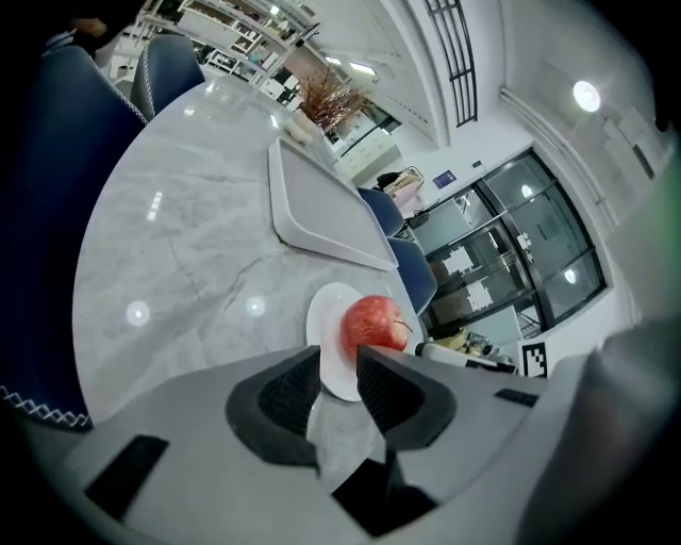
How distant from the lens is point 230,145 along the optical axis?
18.9cm

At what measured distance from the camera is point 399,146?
3.328 m

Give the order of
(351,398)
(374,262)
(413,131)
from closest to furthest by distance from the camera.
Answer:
(351,398)
(374,262)
(413,131)

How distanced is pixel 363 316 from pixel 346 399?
8.6 centimetres

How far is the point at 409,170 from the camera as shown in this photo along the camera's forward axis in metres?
2.813

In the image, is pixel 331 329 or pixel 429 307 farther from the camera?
pixel 429 307

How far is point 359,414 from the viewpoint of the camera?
0.142 m

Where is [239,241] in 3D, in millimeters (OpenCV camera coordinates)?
(-99, -28, 145)

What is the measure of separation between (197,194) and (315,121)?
46.7 cm

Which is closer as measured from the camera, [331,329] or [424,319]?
[331,329]

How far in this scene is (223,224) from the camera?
13.8 centimetres

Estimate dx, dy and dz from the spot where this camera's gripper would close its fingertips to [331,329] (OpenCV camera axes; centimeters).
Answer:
(-1.6, 1.2, 5.9)

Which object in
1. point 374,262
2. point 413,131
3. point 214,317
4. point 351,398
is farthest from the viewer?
point 413,131

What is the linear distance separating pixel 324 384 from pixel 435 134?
427.4cm

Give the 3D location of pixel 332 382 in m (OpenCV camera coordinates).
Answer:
(-0.006, 0.107, 0.134)

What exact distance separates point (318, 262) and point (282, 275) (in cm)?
7.1

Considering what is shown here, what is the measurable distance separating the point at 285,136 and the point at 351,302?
0.480 meters

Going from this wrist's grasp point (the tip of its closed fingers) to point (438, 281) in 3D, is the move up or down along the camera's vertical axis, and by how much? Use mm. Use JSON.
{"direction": "down", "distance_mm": 210}

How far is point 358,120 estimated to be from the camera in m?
4.096

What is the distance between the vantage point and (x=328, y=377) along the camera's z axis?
5.27 inches

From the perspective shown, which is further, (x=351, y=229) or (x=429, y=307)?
(x=429, y=307)

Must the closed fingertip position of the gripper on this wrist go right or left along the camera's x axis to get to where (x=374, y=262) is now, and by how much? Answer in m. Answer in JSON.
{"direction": "right", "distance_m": 0.068}

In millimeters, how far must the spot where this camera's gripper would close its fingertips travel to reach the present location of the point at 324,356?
51

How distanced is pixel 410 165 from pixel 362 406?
14.163ft

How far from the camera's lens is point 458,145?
2.544 meters

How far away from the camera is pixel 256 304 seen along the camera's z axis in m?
0.130

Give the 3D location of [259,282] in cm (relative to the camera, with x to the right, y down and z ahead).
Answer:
(-7.5, 1.2, 14.2)
